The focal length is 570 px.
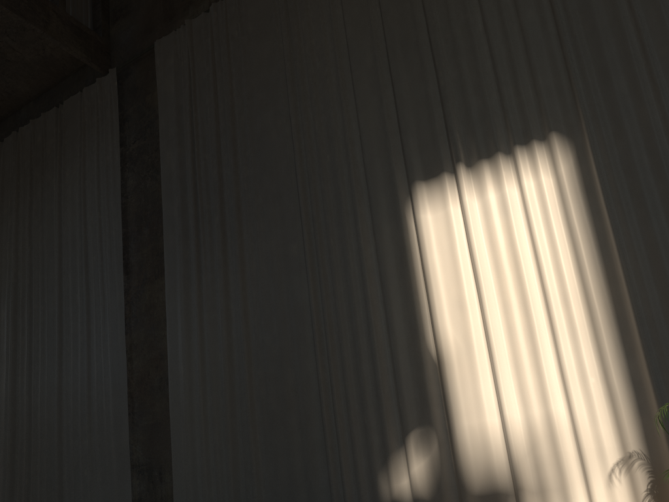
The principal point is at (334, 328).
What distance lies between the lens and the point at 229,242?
8.34m

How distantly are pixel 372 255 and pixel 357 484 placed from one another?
9.03 feet

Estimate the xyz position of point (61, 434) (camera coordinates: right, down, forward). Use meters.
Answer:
(-4.52, 1.74, 9.48)

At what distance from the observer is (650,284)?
5.46 m

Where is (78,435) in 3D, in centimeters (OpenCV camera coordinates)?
(-414, 173, 929)

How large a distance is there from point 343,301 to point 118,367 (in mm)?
4127

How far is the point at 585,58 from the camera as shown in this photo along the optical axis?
6.09m

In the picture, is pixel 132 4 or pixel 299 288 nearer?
pixel 299 288

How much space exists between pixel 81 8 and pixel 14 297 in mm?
5561

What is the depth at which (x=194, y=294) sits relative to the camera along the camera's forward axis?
27.6 feet

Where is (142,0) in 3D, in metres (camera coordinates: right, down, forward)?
(-3.52, -5.99, 10.50)

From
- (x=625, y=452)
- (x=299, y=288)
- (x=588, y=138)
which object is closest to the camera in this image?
(x=625, y=452)

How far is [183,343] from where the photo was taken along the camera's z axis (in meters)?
8.36

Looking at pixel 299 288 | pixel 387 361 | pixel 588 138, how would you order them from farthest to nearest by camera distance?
1. pixel 299 288
2. pixel 387 361
3. pixel 588 138

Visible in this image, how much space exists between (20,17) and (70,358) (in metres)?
5.52

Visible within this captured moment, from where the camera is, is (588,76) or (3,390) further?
(3,390)

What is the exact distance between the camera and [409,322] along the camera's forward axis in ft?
21.8

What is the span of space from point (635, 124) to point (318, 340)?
13.6 feet

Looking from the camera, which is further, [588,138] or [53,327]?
[53,327]

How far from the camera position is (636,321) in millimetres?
5391

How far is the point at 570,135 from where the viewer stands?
6.08 metres

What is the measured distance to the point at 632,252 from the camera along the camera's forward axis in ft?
18.3

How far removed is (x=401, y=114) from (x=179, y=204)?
3.77m
